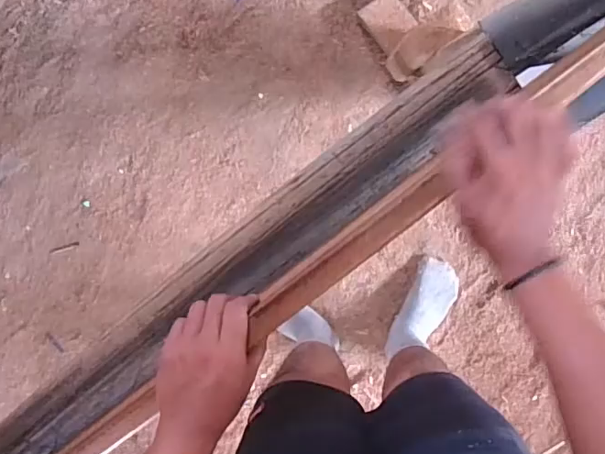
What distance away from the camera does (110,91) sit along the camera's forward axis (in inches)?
52.11

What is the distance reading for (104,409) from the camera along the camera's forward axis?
0.65m

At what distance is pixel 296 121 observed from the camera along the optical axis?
129.9cm

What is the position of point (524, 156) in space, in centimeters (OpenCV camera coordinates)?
(19.0, -6.2, 45.5)

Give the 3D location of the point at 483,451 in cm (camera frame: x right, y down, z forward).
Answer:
(20.5, 25.0, 57.6)

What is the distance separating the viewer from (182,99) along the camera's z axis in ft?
4.28

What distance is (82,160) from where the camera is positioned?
4.416ft

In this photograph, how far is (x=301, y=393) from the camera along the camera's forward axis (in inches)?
34.05

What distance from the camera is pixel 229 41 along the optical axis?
128.2cm

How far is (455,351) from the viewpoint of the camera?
1.34 meters

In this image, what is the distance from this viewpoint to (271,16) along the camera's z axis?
49.58 inches
